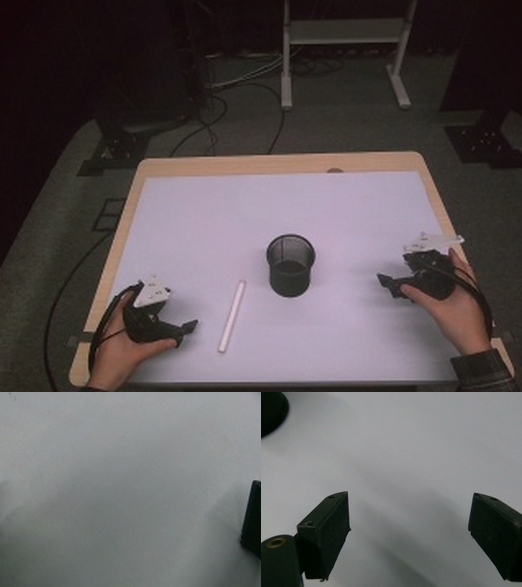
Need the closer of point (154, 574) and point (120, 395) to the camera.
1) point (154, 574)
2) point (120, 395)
1
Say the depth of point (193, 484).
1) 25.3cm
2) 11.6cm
2
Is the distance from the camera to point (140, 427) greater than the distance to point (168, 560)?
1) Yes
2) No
1
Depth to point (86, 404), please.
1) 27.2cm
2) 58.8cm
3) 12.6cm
3
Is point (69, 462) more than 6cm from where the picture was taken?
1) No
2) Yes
2
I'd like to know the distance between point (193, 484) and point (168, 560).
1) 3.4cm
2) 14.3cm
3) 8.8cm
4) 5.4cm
1
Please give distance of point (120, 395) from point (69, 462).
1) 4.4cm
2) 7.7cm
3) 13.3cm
1
